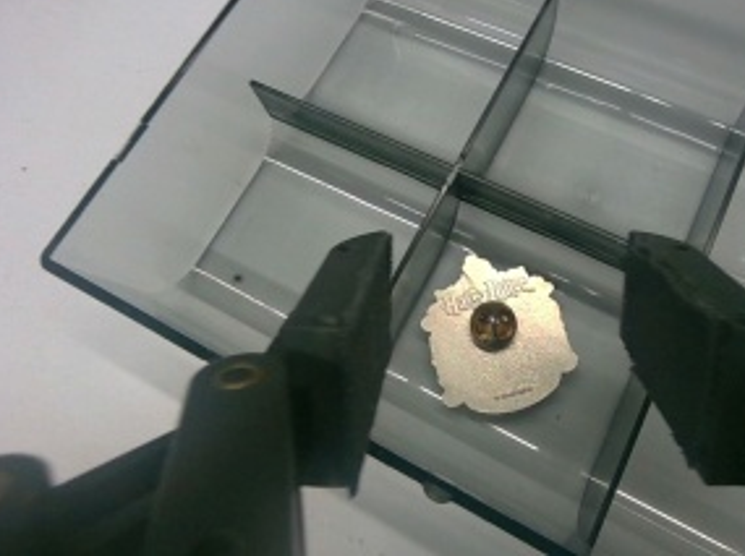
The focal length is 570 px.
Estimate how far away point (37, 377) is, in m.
0.150
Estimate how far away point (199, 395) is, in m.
0.061
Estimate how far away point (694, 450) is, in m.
0.076
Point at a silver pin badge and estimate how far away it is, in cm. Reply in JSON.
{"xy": [503, 356], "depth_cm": 13.9}
